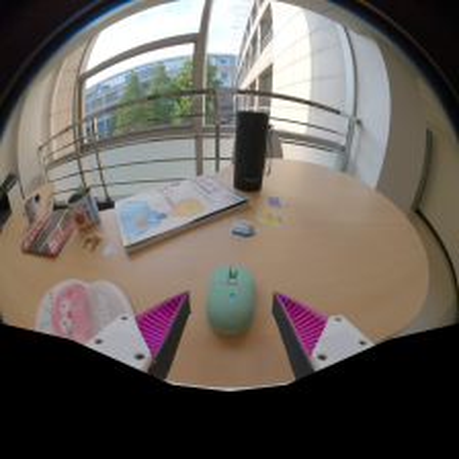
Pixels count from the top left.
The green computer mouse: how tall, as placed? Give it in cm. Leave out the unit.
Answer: 3.5
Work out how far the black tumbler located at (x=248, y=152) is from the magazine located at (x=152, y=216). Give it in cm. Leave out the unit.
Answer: 26.7
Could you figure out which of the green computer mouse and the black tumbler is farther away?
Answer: black tumbler
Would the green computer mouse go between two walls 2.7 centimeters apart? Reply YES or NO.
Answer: NO
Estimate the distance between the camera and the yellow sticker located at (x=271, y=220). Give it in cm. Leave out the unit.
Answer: 37.2
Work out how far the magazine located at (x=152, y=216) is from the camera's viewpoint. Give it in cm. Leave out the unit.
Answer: 34.9
